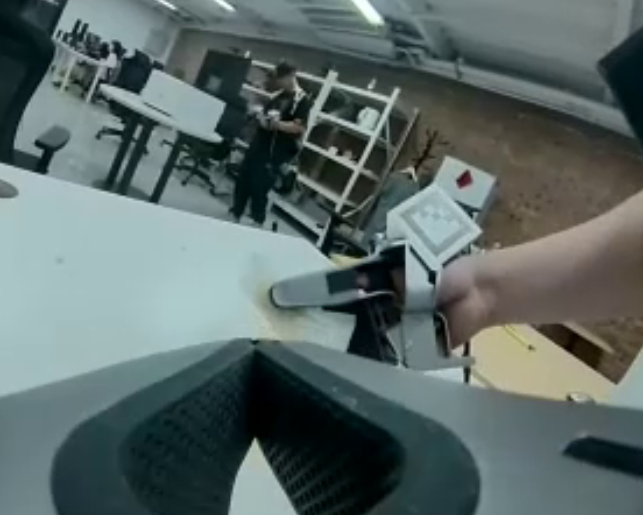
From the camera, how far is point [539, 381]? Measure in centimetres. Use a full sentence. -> The range from the camera to point [539, 381] is 84.6 centimetres.
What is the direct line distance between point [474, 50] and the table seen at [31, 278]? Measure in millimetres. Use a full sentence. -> The 3D distance between point [474, 50] and the table seen at [31, 278] comes to 4518 millimetres.
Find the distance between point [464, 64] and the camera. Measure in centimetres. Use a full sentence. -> The depth of point [464, 64] is 363.0 centimetres.
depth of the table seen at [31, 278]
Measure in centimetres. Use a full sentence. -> The distance from the camera to the table seen at [31, 278] is 26.7 centimetres.
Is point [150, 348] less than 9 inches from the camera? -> no
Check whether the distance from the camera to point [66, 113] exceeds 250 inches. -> no
